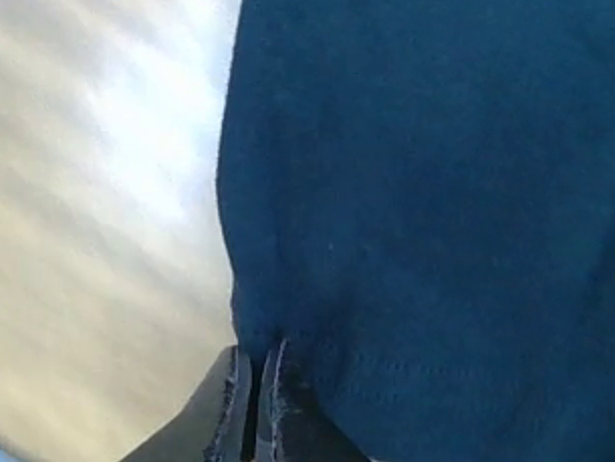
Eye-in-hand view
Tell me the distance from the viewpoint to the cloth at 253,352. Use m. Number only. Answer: 0.139
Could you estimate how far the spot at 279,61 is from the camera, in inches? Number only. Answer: 5.7
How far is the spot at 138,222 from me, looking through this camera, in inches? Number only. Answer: 6.2
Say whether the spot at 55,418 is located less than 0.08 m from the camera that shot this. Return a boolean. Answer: False
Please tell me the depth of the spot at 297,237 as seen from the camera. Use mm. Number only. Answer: 153
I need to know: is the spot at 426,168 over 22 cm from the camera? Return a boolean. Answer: False
